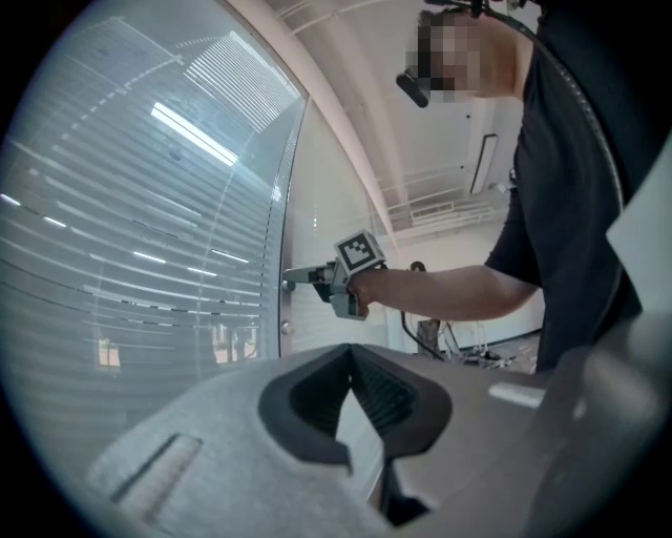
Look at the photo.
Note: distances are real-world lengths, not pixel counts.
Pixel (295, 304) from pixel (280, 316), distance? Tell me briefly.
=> Roughly 5.8 centimeters.
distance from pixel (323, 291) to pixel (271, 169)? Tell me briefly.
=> The distance is about 36.4 centimeters.
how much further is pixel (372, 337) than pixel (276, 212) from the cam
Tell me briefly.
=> About 45.9 centimeters further away.
